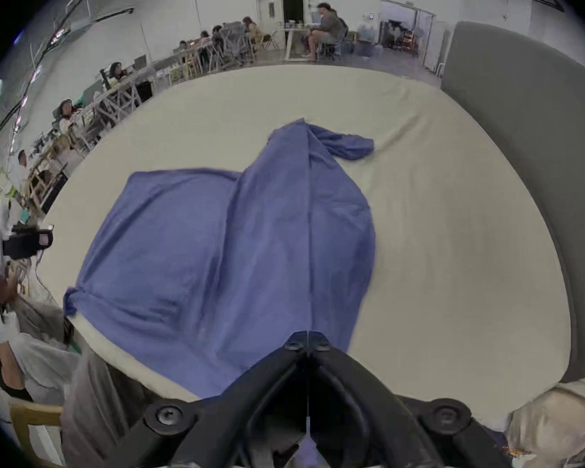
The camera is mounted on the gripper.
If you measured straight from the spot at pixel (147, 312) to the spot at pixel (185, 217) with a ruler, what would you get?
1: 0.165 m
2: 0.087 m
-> 1
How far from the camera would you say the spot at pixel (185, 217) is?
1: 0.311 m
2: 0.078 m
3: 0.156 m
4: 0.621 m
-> 1
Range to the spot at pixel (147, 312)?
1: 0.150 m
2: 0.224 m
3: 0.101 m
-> 2
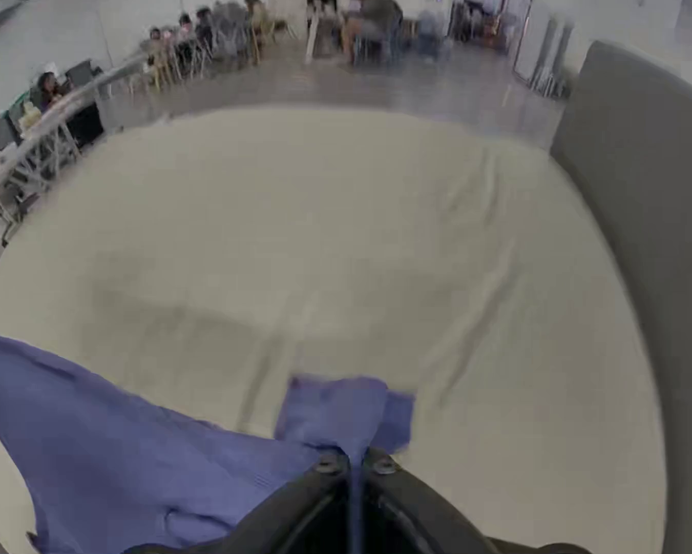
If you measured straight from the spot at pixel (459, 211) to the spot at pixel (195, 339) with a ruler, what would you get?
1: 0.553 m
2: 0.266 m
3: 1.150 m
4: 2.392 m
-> 1
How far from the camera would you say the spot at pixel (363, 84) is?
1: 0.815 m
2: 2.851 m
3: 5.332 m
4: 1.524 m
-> 2
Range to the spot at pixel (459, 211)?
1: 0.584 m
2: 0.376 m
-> 1
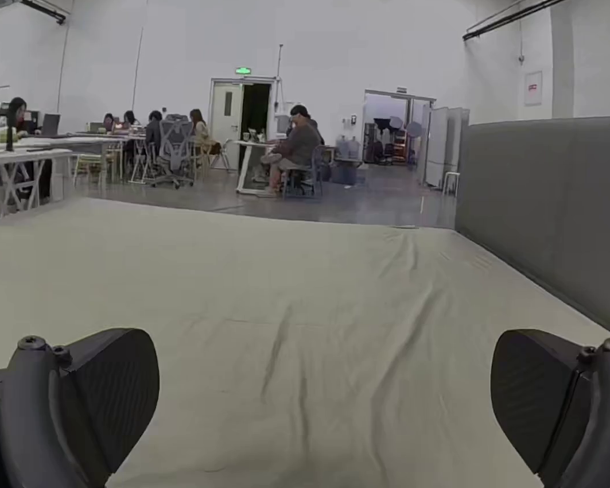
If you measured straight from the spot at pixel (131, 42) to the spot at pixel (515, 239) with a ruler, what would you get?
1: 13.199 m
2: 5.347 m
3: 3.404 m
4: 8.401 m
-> 4
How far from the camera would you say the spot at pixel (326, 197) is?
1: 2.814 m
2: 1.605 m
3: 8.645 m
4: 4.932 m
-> 4
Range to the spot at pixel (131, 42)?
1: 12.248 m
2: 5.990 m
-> 2
